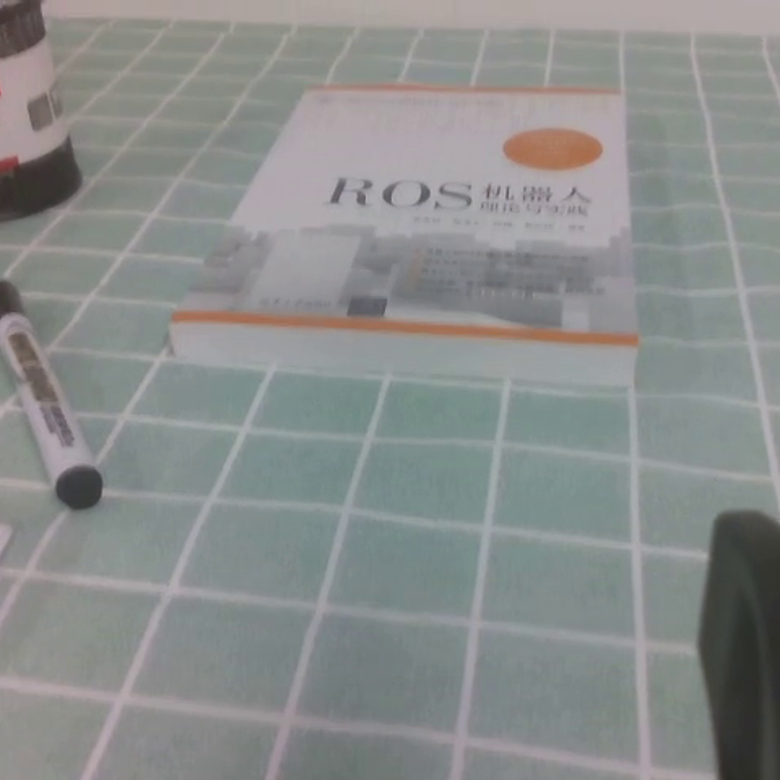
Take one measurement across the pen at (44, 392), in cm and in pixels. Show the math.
Actual span ≈ 1.4 cm
Endpoints: (21, 402), (58, 387)
Span in the image = √((58 - 21)² + (402 - 387)²) = 40 px
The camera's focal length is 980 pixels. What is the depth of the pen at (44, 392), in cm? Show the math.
Distance from the camera = focal length × actual span / span in the image = 980 × 1.4 / 40 = 34.3 cm
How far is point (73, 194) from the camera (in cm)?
52.7
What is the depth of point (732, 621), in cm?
10.8
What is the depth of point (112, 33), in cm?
74.4
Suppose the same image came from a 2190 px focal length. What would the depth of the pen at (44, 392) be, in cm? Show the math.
Distance from the camera = focal length × actual span / span in the image = 2190 × 1.4 / 40 = 76.7 cm
